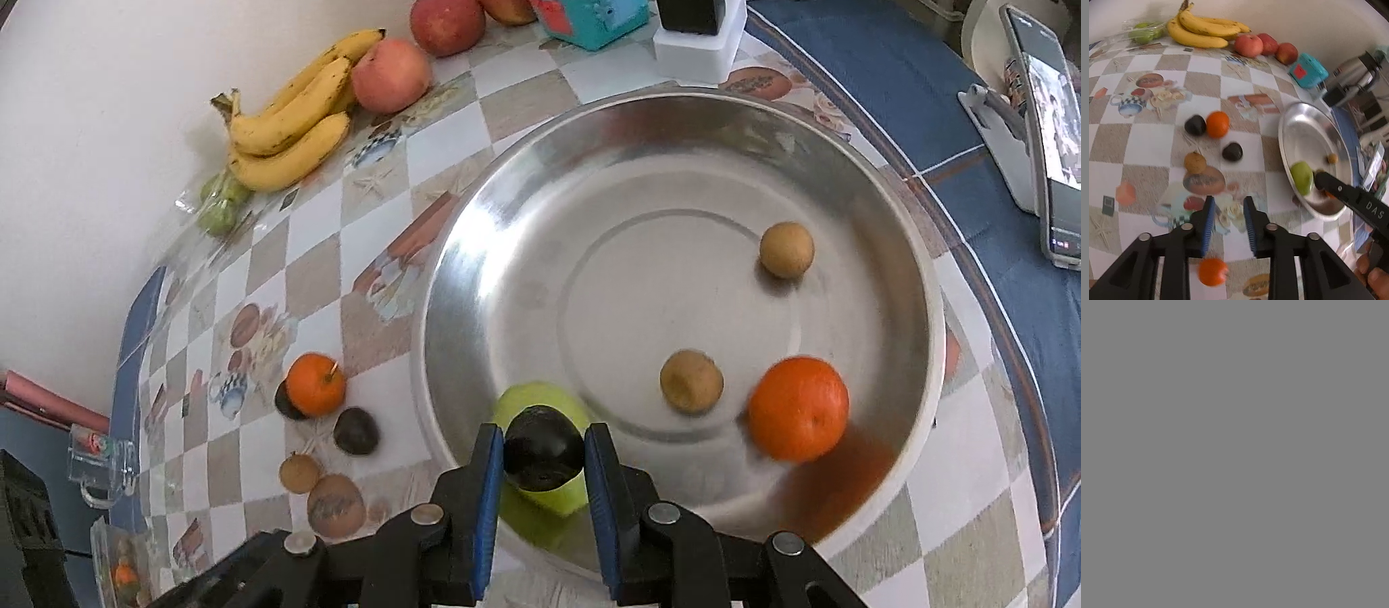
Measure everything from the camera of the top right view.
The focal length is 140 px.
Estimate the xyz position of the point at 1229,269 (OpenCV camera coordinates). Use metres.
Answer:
(-0.009, 0.150, 0.133)

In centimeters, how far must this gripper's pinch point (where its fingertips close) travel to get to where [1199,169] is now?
5.1

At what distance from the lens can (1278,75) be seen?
0.328 metres

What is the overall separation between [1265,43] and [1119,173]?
0.443 meters

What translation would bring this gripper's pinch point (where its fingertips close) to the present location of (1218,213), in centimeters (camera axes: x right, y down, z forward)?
(-1.3, 3.1, 3.2)

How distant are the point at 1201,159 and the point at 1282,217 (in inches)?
5.64

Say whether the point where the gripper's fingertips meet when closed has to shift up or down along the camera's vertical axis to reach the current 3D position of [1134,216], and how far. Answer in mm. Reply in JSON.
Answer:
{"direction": "down", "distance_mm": 29}

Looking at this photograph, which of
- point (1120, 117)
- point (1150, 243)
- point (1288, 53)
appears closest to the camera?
point (1150, 243)

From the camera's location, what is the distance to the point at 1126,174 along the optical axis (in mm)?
133

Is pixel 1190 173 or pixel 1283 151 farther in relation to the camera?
pixel 1283 151

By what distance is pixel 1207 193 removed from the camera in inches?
6.43

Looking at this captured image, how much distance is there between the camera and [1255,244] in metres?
0.064

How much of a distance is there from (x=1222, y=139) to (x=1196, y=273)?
0.609 feet

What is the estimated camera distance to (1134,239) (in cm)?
10.6

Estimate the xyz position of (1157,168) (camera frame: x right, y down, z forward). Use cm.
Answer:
(-9.9, 2.1, 15.2)

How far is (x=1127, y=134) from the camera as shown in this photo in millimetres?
150

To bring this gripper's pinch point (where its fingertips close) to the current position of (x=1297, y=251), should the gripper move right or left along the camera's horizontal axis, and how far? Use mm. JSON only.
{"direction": "right", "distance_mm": 45}

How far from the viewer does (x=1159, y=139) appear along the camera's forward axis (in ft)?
0.544

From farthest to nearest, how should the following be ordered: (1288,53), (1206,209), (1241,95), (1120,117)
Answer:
(1288,53), (1241,95), (1120,117), (1206,209)

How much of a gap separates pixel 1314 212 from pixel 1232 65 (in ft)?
1.049

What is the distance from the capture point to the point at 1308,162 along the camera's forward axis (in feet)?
0.814

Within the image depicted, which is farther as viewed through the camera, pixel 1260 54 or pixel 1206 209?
pixel 1260 54

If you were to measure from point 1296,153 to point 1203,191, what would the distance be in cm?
17.2

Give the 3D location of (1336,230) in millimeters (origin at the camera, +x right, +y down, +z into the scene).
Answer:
(221, 168, 220)

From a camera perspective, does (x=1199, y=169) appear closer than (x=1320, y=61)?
Yes

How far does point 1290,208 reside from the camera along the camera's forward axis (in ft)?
0.647

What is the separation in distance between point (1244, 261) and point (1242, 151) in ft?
0.489
